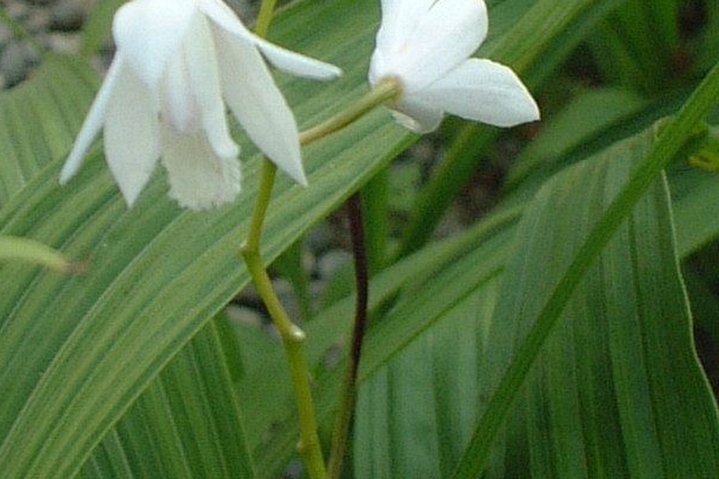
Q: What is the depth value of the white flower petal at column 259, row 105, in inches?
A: About 11.0 inches.
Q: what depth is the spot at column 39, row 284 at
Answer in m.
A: Looks like 0.358 meters.
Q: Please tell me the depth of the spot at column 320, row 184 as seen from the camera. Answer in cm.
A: 36.5 centimeters or so.
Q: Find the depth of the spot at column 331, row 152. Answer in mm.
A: It's about 372 millimeters away.
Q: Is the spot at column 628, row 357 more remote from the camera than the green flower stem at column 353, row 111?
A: Yes.
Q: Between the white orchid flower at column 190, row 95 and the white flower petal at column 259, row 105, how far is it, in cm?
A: Close to 1.1 centimeters.
